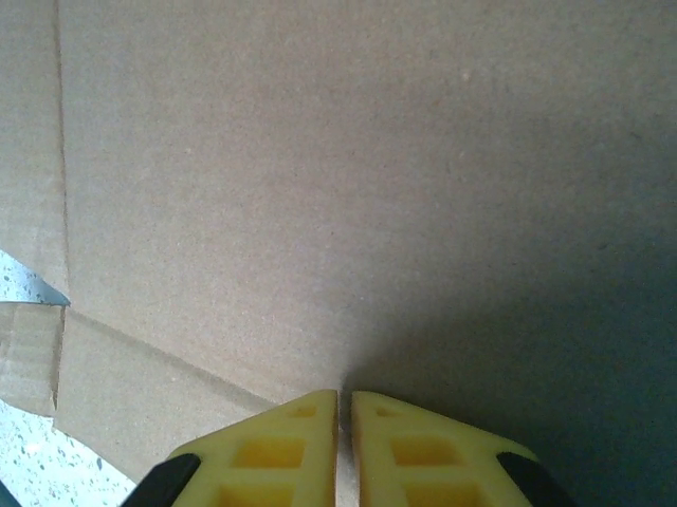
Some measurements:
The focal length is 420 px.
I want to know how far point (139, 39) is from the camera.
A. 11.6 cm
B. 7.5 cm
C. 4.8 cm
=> A. 11.6 cm
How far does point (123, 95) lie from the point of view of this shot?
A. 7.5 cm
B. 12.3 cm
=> B. 12.3 cm
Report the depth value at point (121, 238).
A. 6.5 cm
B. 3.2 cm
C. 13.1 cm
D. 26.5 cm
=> C. 13.1 cm
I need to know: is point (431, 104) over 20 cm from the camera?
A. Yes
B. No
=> B. No
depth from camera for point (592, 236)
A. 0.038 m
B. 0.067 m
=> B. 0.067 m
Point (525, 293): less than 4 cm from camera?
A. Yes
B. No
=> B. No
